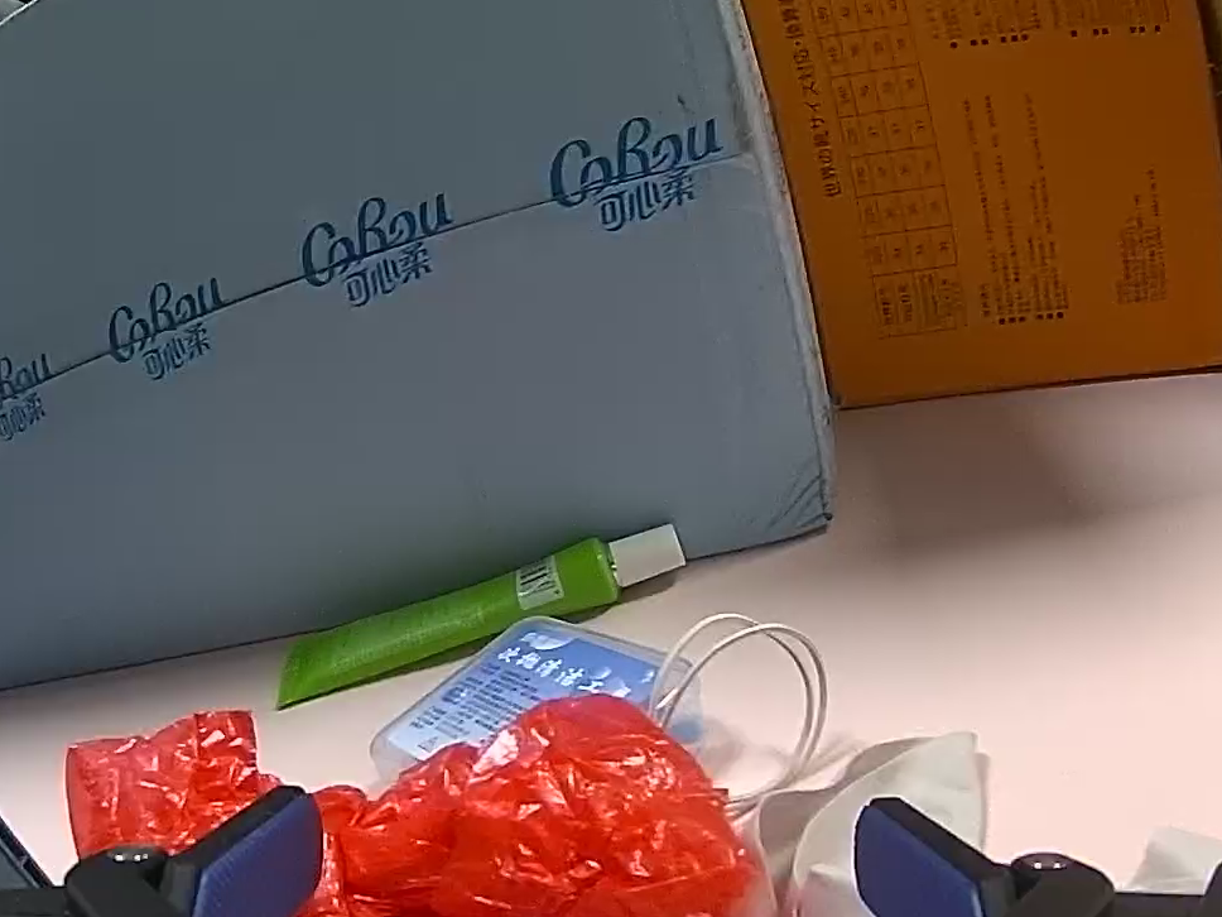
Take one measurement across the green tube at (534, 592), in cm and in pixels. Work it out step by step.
Actual size ≈ 15.8 cm
Opposite edges: (280, 677), (679, 544)
Size in the image = √((679 - 280)² + (677 - 544)²) = 421 px
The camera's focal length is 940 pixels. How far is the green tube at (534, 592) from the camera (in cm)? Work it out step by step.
Distance from the camera = focal length · actual size / size in the image = 940 · 15.8 / 421 = 35.3 cm
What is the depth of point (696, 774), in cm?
16.7
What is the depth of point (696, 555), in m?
0.340
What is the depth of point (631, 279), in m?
0.288
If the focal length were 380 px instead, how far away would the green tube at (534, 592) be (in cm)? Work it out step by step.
Distance from the camera = focal length · actual size / size in the image = 380 · 15.8 / 421 = 14.3 cm
